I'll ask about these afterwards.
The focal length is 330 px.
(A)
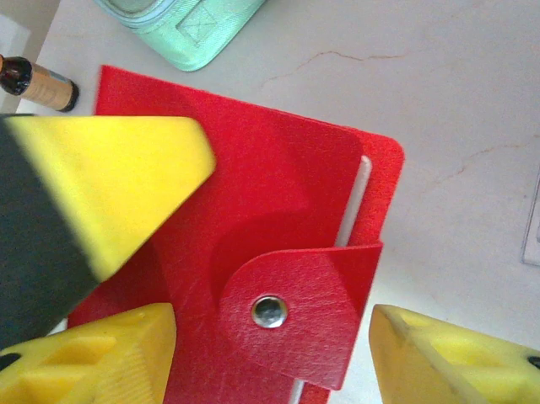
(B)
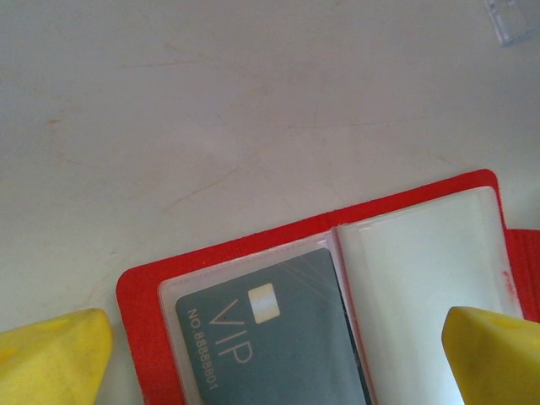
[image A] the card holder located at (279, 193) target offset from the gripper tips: right 0.00 meters, up 0.03 meters, forward 0.01 meters
